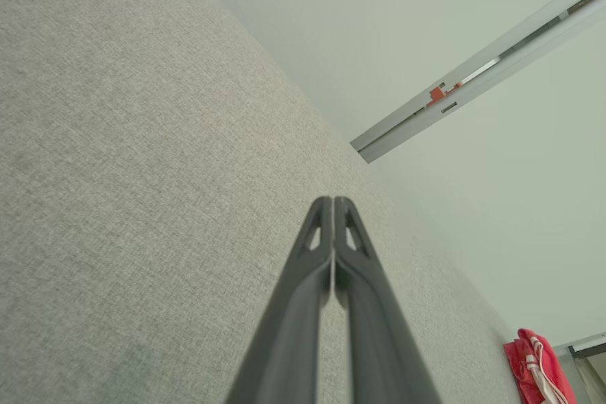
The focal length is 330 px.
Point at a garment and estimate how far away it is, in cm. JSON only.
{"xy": [543, 384], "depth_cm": 46.4}
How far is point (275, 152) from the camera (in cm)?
29.9
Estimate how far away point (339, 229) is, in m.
0.089
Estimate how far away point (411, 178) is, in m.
0.844
